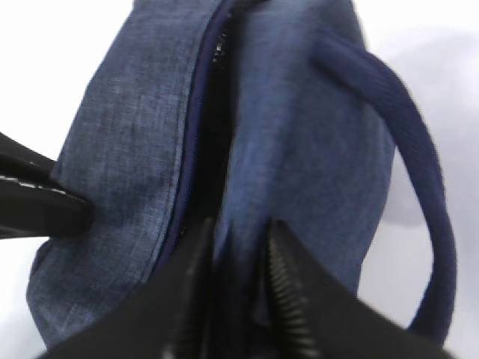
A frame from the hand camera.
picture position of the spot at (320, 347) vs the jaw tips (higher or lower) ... lower
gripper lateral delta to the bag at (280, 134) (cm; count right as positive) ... 1.3
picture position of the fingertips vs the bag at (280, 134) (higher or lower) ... lower
